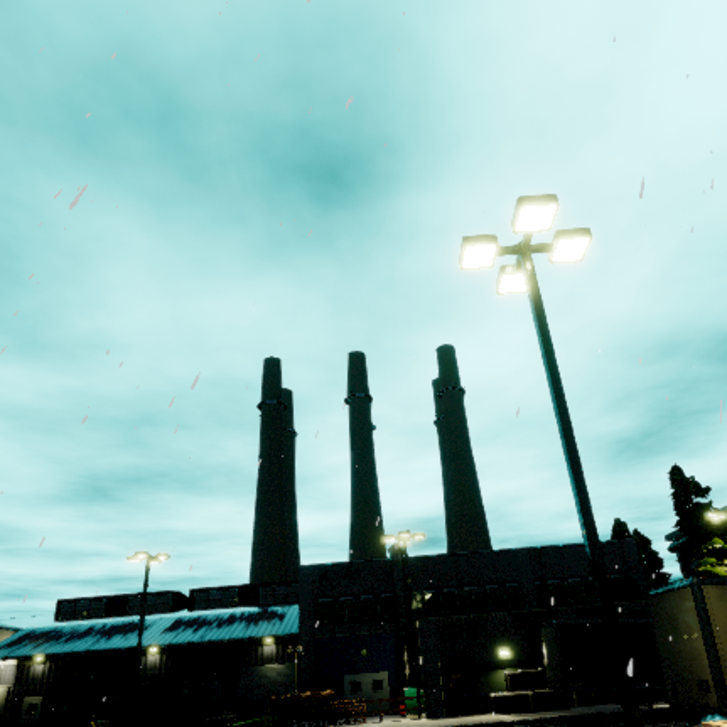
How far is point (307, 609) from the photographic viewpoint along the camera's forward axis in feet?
121

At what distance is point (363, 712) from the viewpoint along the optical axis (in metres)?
27.3

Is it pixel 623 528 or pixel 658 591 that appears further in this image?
pixel 623 528

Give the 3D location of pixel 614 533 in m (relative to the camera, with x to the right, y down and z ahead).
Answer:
(28.09, 19.27, 57.00)

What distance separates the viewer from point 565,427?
861cm

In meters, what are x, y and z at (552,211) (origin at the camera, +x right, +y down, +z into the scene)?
(3.37, -2.59, 9.74)

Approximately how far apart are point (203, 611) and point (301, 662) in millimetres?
15018

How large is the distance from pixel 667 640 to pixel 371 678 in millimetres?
27245

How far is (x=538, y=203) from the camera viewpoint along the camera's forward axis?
960 cm

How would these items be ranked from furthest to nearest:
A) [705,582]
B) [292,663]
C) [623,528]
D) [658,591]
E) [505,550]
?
1. [623,528]
2. [292,663]
3. [505,550]
4. [658,591]
5. [705,582]

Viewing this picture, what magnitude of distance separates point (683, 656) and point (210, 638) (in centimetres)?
3478

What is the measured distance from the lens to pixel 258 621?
40841 mm

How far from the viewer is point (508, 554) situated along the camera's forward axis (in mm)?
38217

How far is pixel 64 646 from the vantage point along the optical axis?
128 feet

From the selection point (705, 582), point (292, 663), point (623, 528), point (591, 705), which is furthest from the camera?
point (623, 528)

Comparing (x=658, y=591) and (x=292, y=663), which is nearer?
(x=658, y=591)

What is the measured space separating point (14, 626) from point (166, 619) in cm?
1464

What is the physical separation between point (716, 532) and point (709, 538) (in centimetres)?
90

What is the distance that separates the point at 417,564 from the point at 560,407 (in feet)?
107

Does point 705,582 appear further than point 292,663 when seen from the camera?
No

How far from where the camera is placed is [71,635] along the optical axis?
41.6m

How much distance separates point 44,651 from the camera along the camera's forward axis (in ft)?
125

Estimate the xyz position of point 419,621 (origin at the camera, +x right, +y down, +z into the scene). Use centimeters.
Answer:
(319, 1474, 2890)
